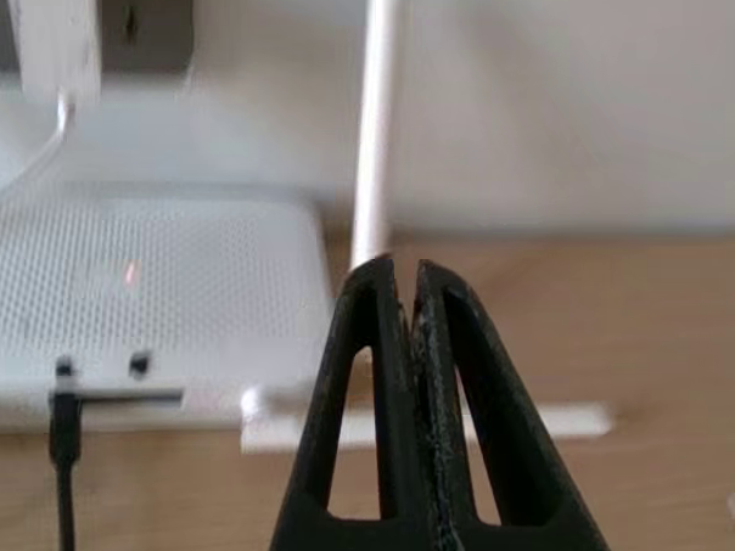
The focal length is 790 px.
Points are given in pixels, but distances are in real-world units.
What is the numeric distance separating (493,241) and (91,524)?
282 millimetres

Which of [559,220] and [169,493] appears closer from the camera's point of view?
[169,493]

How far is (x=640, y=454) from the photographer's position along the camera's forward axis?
39.0 centimetres

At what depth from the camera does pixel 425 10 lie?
1.231 feet

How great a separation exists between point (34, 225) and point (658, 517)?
1.066ft

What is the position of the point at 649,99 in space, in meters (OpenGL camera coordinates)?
(0.152, 0.095, -0.440)

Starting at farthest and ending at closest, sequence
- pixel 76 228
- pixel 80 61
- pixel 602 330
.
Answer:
pixel 602 330 > pixel 76 228 > pixel 80 61

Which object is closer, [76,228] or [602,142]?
[76,228]

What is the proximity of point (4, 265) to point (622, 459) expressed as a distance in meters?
0.307

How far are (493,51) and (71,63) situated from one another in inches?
7.87

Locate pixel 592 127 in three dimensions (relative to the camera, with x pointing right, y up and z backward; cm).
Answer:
(12.3, 8.1, -44.5)

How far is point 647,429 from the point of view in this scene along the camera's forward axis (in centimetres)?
40.2

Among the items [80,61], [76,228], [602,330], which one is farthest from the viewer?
[602,330]

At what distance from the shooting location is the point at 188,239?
0.388 metres

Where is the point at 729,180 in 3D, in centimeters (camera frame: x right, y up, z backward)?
(22.1, 5.8, -49.8)

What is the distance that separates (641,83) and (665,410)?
173 mm

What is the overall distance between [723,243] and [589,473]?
0.712ft

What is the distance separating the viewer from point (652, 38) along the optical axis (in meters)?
0.414

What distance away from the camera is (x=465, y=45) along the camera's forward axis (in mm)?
393

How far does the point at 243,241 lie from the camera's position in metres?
0.394

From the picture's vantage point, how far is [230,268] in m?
0.379

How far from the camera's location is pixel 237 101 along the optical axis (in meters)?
0.386

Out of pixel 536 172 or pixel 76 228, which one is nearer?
pixel 76 228
